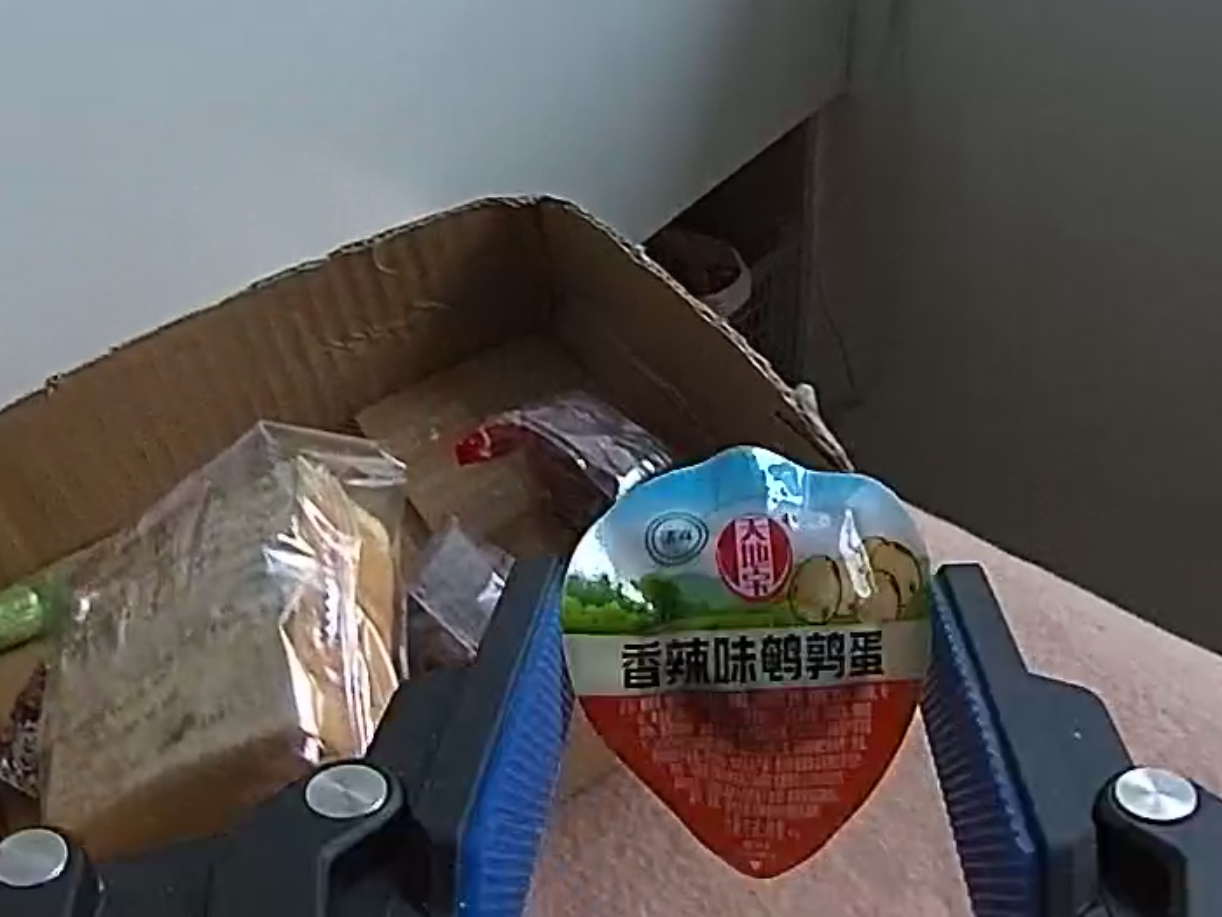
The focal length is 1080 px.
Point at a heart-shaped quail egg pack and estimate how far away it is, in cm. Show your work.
Pixel: (751, 664)
Opposite edges: (625, 765), (898, 499)
Span in the image = √((898 - 625)² + (765 - 499)²) = 381 px
Physical span ≈ 4.2 cm
Distance from the camera = focal length · physical span / span in the image = 1080 · 4.2 / 381 = 11.9 cm
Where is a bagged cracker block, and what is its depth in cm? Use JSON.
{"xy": [206, 664], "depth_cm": 19.5}
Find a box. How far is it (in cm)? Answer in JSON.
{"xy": [154, 420], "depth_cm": 30.3}
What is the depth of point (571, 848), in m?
0.24
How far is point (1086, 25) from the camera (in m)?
0.64
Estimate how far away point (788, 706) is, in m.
0.11
